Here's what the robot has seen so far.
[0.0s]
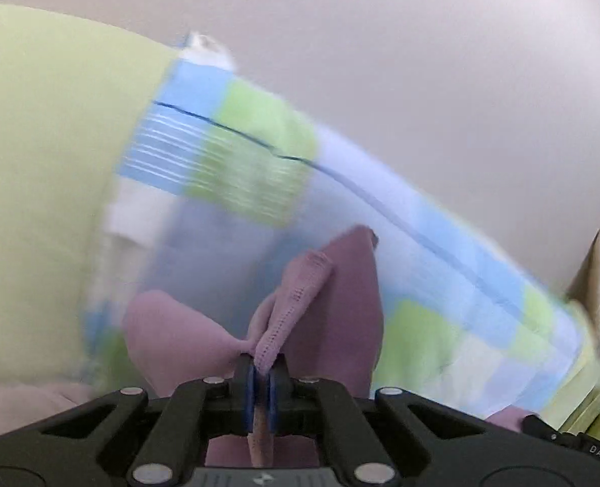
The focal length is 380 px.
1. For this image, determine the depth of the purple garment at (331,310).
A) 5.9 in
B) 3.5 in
A) 5.9 in
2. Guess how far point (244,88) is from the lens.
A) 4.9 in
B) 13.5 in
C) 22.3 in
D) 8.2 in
B) 13.5 in
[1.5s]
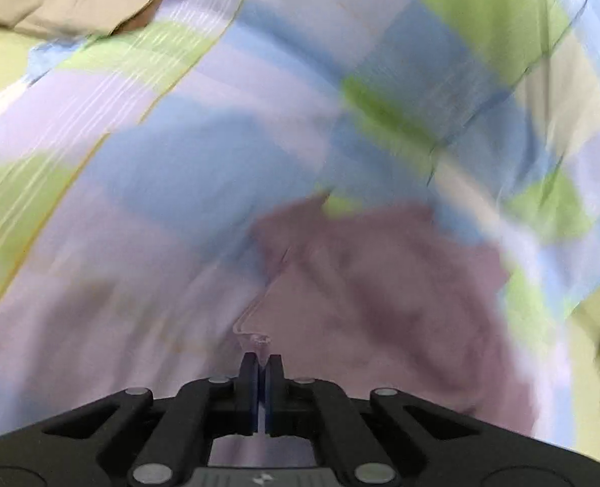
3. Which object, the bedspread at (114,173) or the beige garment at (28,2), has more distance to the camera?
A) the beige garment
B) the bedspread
A) the beige garment
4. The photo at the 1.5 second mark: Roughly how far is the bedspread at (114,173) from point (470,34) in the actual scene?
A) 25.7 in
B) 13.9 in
B) 13.9 in
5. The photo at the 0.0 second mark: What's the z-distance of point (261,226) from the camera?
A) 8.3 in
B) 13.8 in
B) 13.8 in
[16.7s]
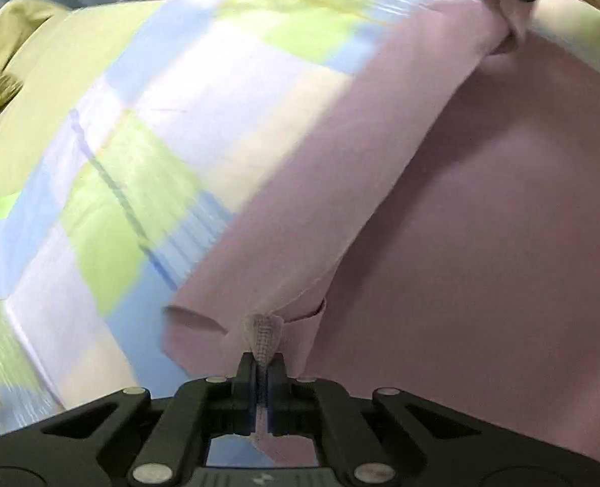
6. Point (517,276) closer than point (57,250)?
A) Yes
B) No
A) Yes
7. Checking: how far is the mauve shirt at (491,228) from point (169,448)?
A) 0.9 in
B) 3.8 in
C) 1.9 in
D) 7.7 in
D) 7.7 in
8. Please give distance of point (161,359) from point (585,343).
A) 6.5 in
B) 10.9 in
B) 10.9 in
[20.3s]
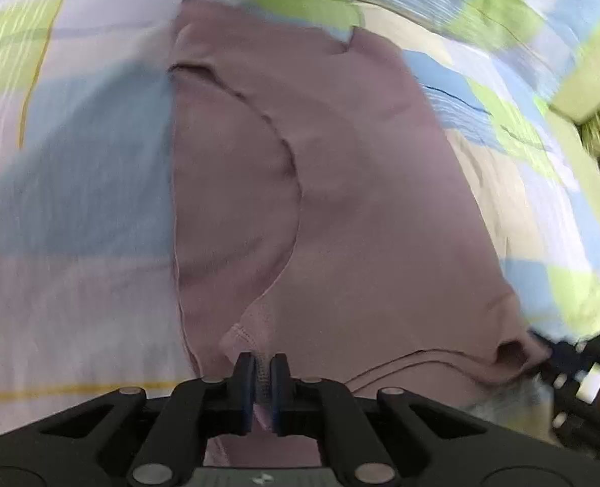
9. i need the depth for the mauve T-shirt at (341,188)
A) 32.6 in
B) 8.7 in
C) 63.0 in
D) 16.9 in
B) 8.7 in
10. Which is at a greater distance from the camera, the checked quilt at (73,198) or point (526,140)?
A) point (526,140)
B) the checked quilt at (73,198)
A) point (526,140)
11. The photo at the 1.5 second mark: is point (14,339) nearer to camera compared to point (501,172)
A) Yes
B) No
A) Yes
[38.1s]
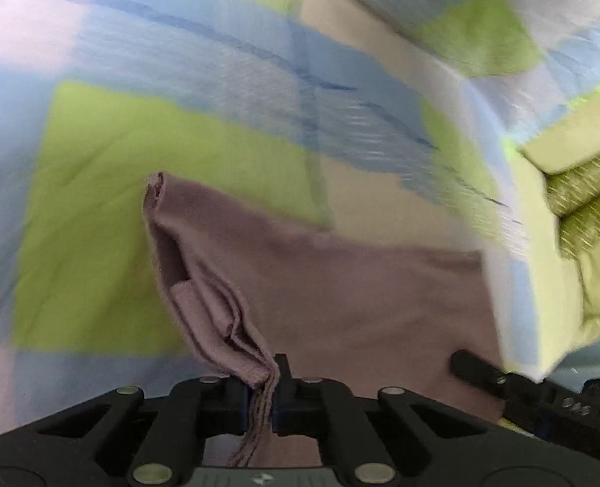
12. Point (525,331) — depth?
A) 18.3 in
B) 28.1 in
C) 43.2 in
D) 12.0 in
A) 18.3 in
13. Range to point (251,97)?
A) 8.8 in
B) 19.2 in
A) 8.8 in
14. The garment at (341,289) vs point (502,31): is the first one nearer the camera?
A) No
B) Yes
B) Yes
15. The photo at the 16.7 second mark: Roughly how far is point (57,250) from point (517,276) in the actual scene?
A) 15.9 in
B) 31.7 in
A) 15.9 in
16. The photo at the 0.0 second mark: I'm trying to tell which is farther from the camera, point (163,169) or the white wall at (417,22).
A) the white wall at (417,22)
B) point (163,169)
A) the white wall at (417,22)
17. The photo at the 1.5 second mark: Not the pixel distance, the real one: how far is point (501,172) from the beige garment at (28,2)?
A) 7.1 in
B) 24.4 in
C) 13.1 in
B) 24.4 in
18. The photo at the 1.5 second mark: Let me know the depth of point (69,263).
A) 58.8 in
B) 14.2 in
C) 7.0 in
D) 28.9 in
C) 7.0 in
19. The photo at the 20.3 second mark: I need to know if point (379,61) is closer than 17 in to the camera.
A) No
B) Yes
B) Yes
